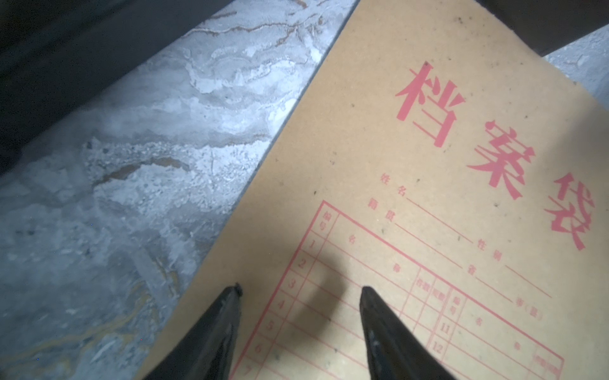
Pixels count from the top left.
Question: The file bag @ (428, 197) sideways from the fingers: how far?
Answer: Right: 6.9 centimetres

Question: How far up or down in the gripper frame must the TCP shift to be aligned with the file bag @ (428, 197)?
Answer: Up: 2.9 centimetres

Question: Could you estimate how far the file bag @ (428, 197) is from the camera?
Answer: About 11.4 centimetres

